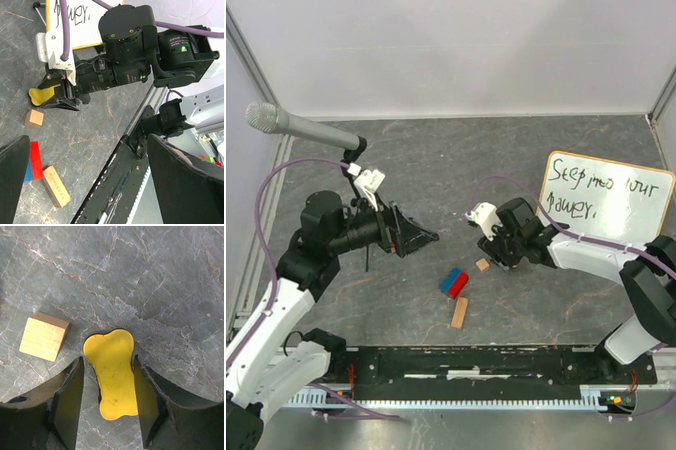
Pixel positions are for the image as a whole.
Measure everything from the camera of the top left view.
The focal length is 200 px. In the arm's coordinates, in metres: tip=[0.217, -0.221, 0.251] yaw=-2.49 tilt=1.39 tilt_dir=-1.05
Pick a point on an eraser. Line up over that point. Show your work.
Eraser: at (40, 95)
Where the gripper would land: (0, 178)
Gap right in the picture ~ 0.043 m
Gap up in the picture ~ 0.162 m
Picture right, in the arm's axes = (cos(yaw), sin(yaw)) = (cos(-2.49), sin(-2.49)) = (-0.795, -0.606)
Picture up, in the arm's axes = (-sin(yaw), cos(yaw)) = (0.606, -0.795)
Move = gap right * picture right + gap up * picture up = 0.043 * (-0.795, -0.606) + 0.162 * (0.606, -0.795) = (0.064, -0.155) m
Goal = tip + move = (0.217, -0.221) + (0.064, -0.155) = (0.281, -0.376) m
Distance to move = sqrt(0.064**2 + (-0.155)**2) = 0.168 m
Lined up before moving (within 0.02 m)? 0.168 >= 0.02, so no
